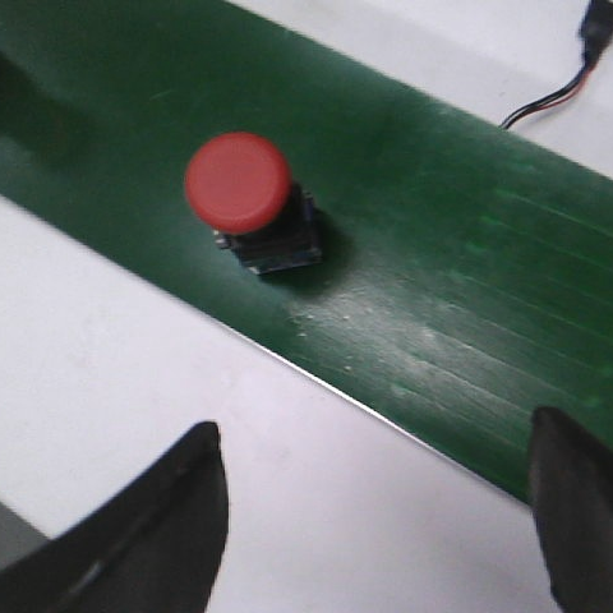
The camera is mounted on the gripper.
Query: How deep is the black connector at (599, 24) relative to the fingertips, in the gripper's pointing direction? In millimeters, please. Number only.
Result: 296
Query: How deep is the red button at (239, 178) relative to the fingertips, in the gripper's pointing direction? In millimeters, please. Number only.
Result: 124
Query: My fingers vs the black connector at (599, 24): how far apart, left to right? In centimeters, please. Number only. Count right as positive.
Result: 12.6
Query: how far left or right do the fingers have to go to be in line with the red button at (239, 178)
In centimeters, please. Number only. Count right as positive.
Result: -5.0
